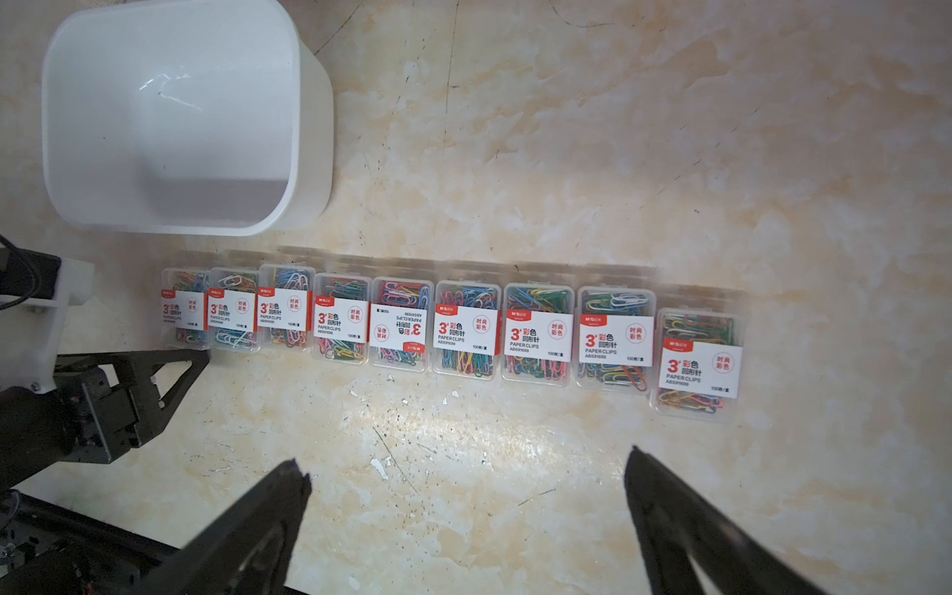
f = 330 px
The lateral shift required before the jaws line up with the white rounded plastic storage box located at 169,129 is 29.5 cm left.
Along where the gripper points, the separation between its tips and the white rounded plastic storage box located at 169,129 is 29.4 cm.
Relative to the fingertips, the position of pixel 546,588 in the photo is lower.
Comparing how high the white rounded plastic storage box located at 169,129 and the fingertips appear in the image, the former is higher.
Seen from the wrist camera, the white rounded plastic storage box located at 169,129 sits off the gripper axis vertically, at 7.2 cm up.
